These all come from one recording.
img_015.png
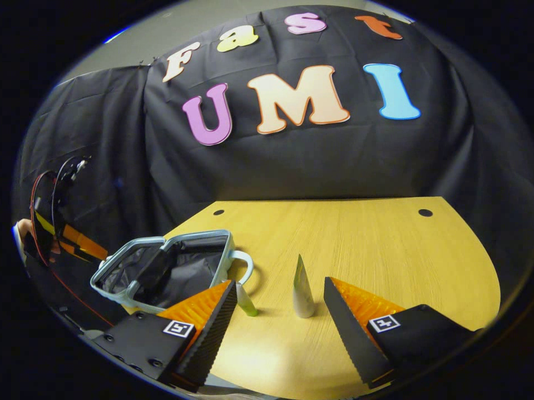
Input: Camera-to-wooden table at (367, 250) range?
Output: 36.6 centimeters
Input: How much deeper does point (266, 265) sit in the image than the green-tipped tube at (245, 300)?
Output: 16.3 centimeters
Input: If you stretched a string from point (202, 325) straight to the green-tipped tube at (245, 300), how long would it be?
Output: 19.9 centimeters
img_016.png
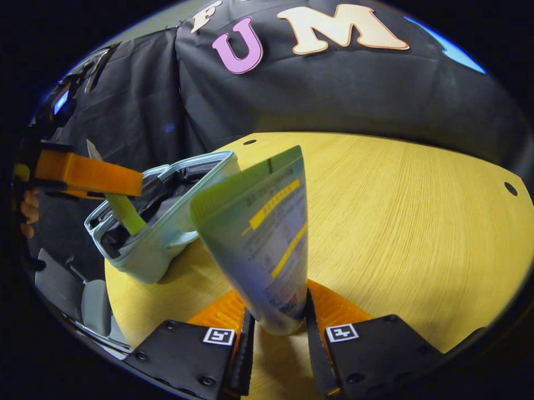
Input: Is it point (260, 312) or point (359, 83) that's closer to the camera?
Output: point (260, 312)
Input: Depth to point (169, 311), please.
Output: 16.1 centimeters
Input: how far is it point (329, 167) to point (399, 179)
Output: 14.4 centimeters
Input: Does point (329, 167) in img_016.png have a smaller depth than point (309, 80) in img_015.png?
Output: yes
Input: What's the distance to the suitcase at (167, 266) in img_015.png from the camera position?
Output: 40.9 centimeters
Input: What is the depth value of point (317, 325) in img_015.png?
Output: 21.8 centimeters
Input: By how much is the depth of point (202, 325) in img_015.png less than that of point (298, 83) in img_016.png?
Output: 37.9 centimeters
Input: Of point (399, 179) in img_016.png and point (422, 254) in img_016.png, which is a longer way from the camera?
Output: point (399, 179) in img_016.png
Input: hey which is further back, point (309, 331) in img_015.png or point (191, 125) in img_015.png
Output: point (191, 125) in img_015.png
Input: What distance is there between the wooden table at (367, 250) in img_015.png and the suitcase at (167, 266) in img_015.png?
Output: 52.8 centimeters
